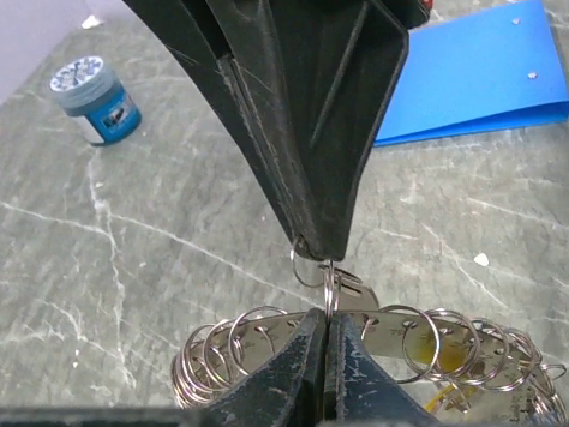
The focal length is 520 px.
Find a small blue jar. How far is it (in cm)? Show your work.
Location: (94, 100)
Edge pixels: (70, 62), (119, 139)
Span in pixels = √((119 - 70)² + (139 - 62)²) = 91 px
Real span ≈ 9.0 cm
Depth = focal length · real span / span in pixels = 520 · 9.0 / 91 = 51.4 cm
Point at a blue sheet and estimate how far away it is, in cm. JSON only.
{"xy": [483, 78], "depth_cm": 44.7}
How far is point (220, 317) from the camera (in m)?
0.377
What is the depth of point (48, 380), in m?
0.380
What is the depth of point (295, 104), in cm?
14.8
